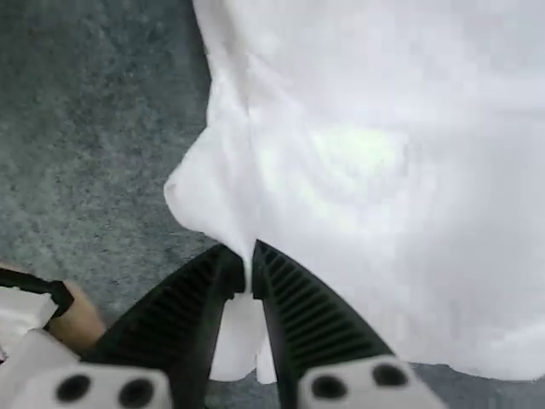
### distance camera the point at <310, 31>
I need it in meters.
0.132

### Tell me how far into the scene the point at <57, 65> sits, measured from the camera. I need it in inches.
5.7

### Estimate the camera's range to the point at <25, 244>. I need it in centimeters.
18.4

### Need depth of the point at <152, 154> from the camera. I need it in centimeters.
16.1

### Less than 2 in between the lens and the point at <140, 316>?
No

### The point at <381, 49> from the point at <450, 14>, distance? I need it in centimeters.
2.4

